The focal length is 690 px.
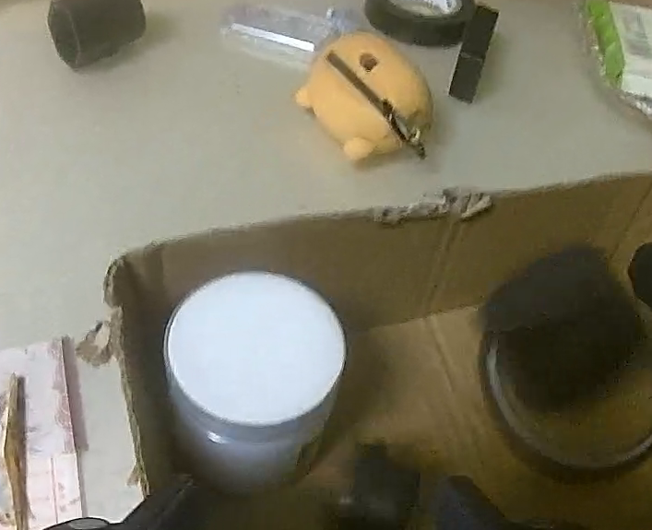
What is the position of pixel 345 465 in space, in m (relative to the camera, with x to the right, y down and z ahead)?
(0.007, 0.072, 0.240)

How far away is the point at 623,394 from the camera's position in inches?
10.40

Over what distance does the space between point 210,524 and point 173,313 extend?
7.3 cm

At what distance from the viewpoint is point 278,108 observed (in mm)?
363

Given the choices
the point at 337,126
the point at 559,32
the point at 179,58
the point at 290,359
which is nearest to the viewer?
the point at 290,359

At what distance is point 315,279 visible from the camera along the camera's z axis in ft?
0.783

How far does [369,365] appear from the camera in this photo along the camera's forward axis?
26.6 cm

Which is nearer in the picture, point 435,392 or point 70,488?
point 70,488

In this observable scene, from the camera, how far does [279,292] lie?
0.681 feet

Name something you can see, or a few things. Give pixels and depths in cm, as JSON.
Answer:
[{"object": "black tape roll", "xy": [419, 7], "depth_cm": 43.7}, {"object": "round dark tin", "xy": [580, 422], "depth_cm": 25.7}, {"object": "yellow plush pouch", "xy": [368, 95], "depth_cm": 32.0}, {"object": "white-lidded jar", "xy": [254, 358], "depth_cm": 19.3}, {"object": "black cylinder", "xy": [98, 26], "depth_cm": 35.2}]

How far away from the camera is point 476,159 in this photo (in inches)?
13.97

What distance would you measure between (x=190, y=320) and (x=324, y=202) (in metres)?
0.141

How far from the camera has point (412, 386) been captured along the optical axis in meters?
0.262

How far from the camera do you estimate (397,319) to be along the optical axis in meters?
0.276

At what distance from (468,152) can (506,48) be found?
0.116m

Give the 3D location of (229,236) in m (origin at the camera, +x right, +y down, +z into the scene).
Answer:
(-0.030, -0.009, 0.210)

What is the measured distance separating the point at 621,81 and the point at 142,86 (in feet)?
0.920

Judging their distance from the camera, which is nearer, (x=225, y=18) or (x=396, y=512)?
(x=396, y=512)
